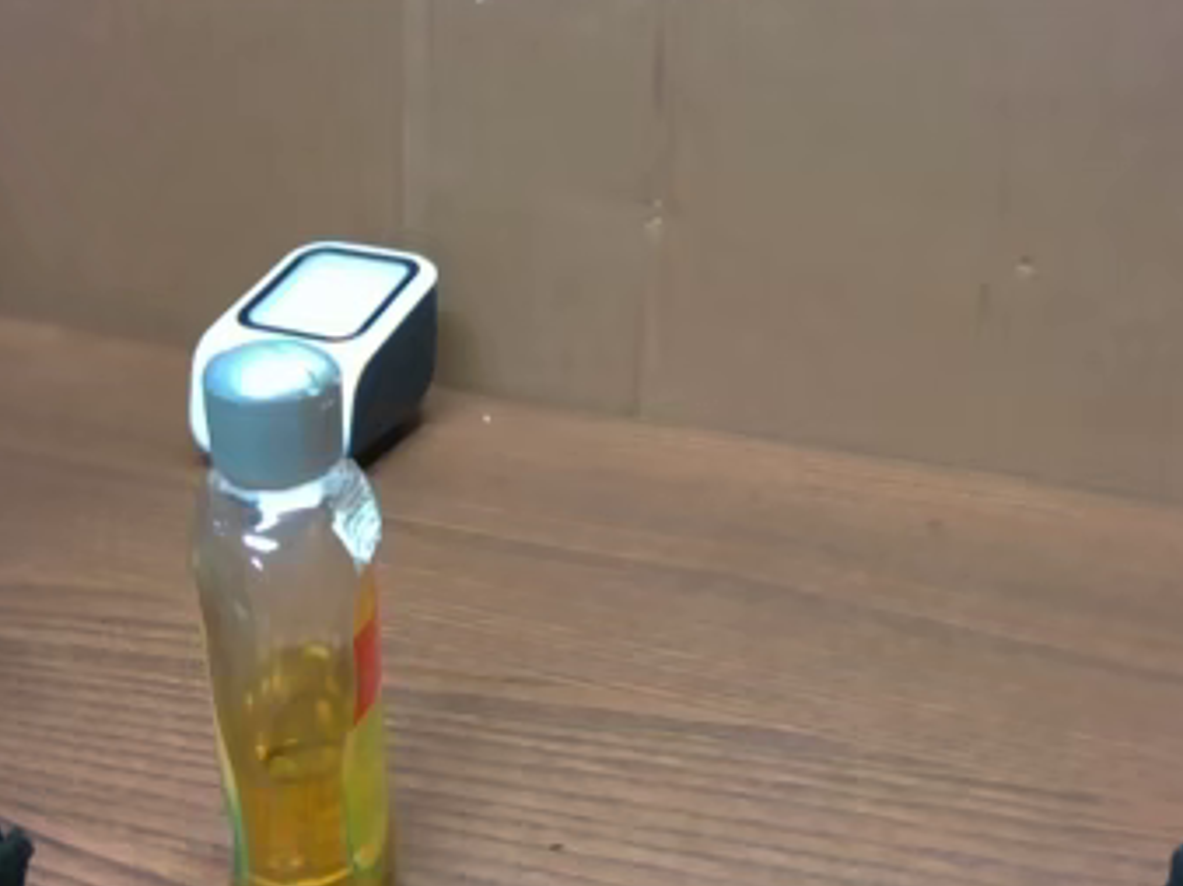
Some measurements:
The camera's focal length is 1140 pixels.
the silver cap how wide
29 mm

